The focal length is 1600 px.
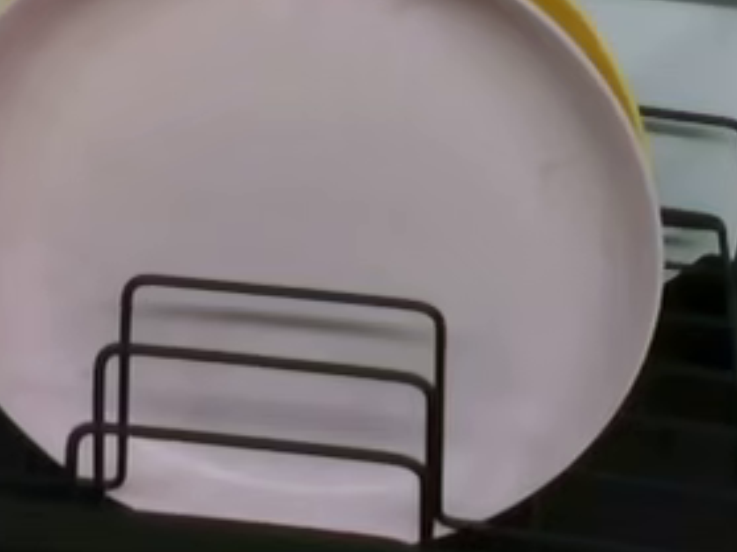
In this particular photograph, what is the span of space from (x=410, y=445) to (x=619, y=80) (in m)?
0.120

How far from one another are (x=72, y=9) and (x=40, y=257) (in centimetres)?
6.8

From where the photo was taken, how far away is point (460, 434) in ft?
1.455

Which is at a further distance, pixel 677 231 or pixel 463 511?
pixel 677 231

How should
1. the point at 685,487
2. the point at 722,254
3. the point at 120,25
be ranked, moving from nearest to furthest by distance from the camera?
the point at 120,25, the point at 685,487, the point at 722,254

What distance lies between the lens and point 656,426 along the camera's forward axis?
0.504 m

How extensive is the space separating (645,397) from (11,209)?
0.214 meters

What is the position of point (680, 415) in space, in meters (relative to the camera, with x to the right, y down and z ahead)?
(0.100, 0.045, 0.510)

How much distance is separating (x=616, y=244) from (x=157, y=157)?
120 millimetres

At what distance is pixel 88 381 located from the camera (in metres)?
0.445

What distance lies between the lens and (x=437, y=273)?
0.425 metres

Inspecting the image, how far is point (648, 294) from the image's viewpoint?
1.347ft

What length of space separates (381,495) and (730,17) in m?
0.211

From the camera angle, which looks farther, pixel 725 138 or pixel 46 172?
pixel 725 138

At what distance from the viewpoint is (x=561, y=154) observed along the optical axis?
1.338ft

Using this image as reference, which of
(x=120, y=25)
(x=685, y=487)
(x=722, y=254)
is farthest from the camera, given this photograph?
(x=722, y=254)

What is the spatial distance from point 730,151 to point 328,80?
8.61 inches

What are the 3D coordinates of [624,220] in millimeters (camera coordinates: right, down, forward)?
(65, -14, 410)

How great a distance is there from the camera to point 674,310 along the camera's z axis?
54.5cm

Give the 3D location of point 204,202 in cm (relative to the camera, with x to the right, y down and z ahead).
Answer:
(-4.3, -1.9, 42.3)

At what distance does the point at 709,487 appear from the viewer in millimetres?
484

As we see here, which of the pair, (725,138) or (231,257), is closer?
(231,257)

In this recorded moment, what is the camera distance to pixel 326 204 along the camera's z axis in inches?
16.57
